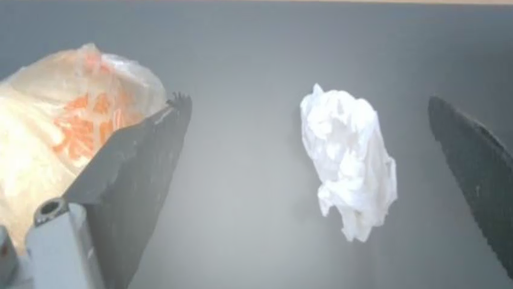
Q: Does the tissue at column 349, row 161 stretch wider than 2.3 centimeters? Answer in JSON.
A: {"estimate": true}
